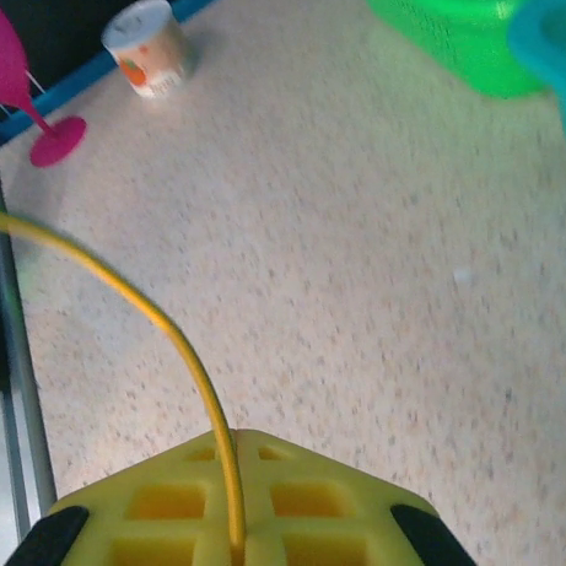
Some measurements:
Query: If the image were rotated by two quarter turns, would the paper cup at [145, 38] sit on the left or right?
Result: Right.
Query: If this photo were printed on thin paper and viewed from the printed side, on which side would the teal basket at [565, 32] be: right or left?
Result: Right.
